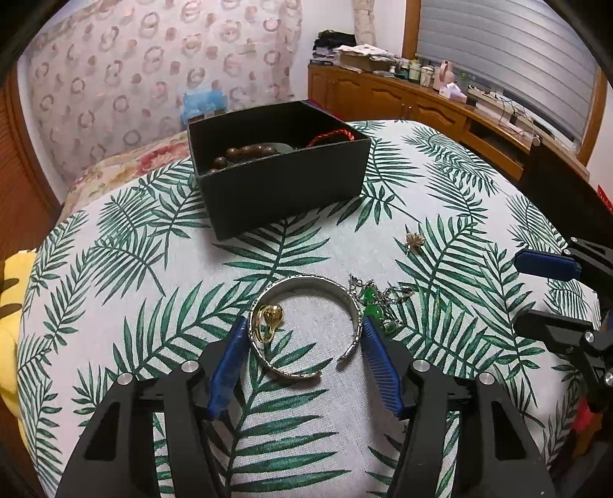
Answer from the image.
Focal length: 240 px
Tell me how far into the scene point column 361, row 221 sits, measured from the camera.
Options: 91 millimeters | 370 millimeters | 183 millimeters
183 millimeters
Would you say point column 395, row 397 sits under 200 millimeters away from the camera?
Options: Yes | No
Yes
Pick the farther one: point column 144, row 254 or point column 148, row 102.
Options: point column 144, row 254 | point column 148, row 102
point column 148, row 102
